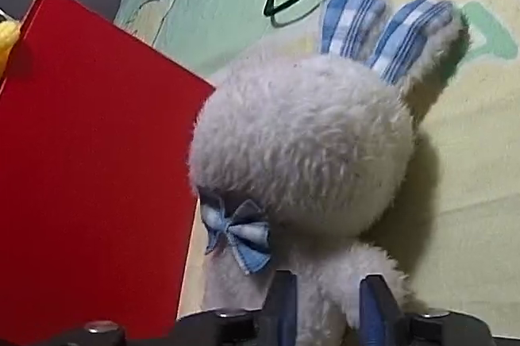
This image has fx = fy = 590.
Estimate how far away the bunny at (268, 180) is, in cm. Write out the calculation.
True size ≈ 6.8 cm
Endpoints: (190, 164), (387, 206)
Size in the image = sqrt((387 - 190)^2 + (206 - 164)^2) = 201 px
Distance from the camera = focal length * true size / size in the image = 590 * 6.8 / 201 = 20.0 cm
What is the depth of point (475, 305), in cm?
17.5
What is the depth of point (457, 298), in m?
0.181
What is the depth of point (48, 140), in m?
0.274
